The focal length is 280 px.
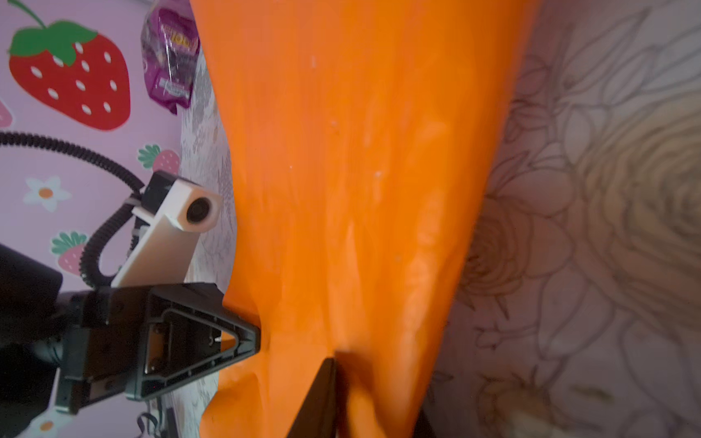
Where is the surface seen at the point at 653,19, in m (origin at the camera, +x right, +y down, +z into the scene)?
(0.058, -0.035, 0.050)

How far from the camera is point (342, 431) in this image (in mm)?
79

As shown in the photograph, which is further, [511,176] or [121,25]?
[121,25]

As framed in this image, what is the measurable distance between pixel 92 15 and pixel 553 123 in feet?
2.725

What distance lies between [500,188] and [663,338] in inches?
1.58

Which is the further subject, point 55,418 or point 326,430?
point 55,418

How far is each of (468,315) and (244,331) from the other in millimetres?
147

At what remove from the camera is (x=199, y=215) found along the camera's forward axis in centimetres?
22.0

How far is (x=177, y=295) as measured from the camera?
0.622 feet

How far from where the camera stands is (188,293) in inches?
7.76

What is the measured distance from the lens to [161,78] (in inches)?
19.21

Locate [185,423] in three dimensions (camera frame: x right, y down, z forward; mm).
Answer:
(-238, 277, 413)

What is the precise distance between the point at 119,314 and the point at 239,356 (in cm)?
7.6

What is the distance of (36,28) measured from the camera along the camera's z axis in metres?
0.524

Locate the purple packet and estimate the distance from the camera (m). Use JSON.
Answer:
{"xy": [169, 49], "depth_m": 0.456}

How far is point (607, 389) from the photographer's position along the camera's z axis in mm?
53

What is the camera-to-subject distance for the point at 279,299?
0.152 metres

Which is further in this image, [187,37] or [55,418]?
[55,418]
